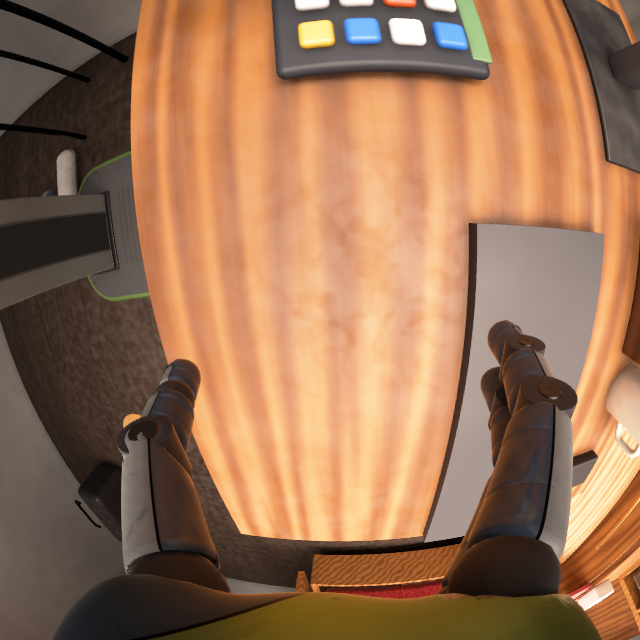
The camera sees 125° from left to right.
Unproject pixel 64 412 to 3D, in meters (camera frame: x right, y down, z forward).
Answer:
(-1.829, 0.662, 1.471)

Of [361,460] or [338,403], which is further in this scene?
[361,460]

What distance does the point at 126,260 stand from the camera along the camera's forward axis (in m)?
0.78

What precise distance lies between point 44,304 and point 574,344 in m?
2.11

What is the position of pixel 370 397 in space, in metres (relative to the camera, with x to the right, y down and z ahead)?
(0.051, 0.078, 0.285)

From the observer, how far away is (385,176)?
0.707 ft

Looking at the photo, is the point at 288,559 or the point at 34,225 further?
the point at 288,559

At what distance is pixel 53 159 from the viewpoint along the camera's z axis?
35.36 inches

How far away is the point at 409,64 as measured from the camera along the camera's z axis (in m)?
0.16

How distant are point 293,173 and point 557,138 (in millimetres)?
260

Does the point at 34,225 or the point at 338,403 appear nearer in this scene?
the point at 338,403

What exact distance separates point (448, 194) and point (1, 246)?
2.722 ft

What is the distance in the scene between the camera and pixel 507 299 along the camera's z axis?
22.2cm

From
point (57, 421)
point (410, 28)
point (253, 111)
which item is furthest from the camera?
point (57, 421)

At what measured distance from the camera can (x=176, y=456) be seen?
76mm

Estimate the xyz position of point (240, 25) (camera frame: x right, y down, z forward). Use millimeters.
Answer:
(-75, -276, 169)

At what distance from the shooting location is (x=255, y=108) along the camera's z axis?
202mm

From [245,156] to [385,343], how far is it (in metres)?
0.21

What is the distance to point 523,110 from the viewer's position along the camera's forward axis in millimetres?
176

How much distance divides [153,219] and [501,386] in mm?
300

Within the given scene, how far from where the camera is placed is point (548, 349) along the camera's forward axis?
23.3 centimetres

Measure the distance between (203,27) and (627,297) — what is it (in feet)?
1.83

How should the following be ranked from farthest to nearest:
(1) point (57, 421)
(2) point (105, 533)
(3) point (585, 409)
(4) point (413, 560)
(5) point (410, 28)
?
(2) point (105, 533), (1) point (57, 421), (4) point (413, 560), (3) point (585, 409), (5) point (410, 28)
